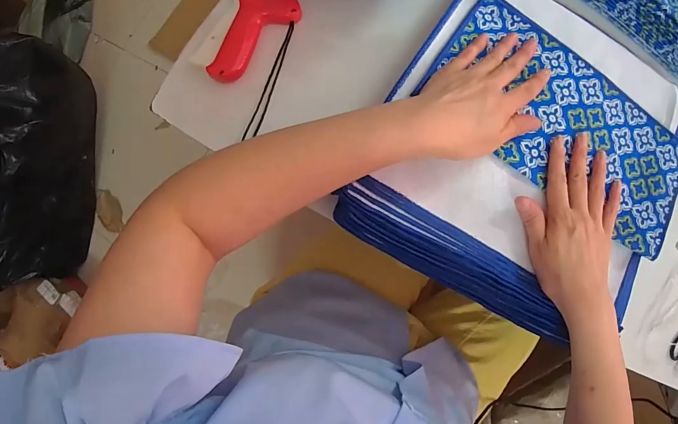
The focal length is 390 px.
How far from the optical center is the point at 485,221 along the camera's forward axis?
12.79 inches

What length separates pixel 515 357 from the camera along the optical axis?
0.502 m

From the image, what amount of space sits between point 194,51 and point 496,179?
32.8 cm

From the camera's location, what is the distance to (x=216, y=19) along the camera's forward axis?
0.370 meters

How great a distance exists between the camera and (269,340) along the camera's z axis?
41.1cm

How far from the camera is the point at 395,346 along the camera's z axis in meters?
0.417

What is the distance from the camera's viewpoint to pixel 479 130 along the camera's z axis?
0.945 ft

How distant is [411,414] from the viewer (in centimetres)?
25.9

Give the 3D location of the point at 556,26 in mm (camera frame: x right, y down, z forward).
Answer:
(221, -199, 333)

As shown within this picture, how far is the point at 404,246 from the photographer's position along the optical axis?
32.5 cm

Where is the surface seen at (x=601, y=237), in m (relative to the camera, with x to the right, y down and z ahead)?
(0.232, 0.025, 0.294)

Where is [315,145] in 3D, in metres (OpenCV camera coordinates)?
(-0.017, -0.046, 0.271)

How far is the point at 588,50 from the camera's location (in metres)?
0.328

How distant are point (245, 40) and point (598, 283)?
39.7 centimetres
